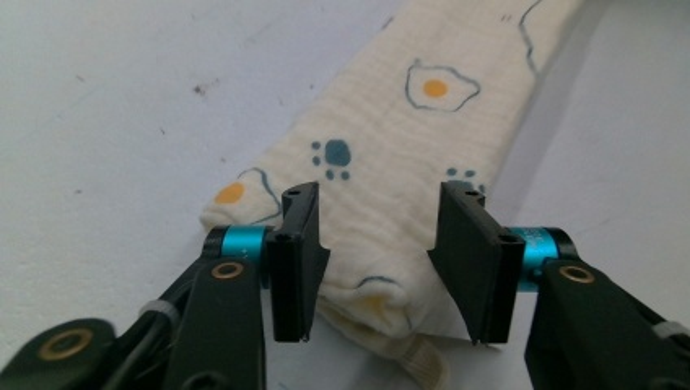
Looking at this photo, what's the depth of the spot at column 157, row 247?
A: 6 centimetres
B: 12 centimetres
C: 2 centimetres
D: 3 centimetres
B
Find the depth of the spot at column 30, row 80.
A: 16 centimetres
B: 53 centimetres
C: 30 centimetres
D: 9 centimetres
A
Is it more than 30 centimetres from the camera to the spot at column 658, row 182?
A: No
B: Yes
A
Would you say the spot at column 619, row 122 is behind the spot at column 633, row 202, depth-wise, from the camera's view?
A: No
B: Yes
B
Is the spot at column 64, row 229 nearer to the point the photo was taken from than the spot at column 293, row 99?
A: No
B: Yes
B
